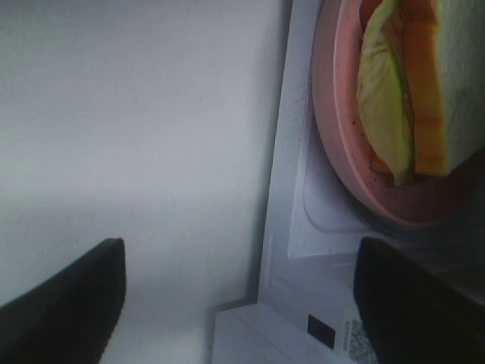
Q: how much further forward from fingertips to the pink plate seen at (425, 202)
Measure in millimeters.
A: 155 millimeters
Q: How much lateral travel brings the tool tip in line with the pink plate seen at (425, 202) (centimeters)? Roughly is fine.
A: 14 centimeters to the right
